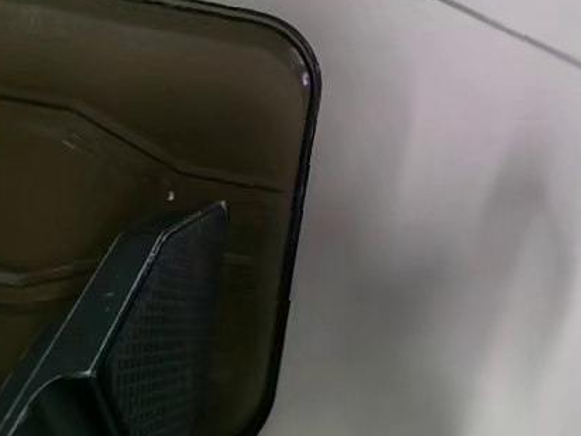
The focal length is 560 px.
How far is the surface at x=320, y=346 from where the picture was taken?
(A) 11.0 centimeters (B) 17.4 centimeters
A
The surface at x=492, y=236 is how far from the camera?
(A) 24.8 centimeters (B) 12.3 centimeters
B
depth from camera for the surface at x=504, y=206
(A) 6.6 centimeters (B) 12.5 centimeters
B
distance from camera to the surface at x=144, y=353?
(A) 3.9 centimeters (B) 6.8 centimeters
B
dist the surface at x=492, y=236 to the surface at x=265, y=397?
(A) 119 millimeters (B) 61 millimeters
B
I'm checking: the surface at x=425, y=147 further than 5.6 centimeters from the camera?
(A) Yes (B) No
A
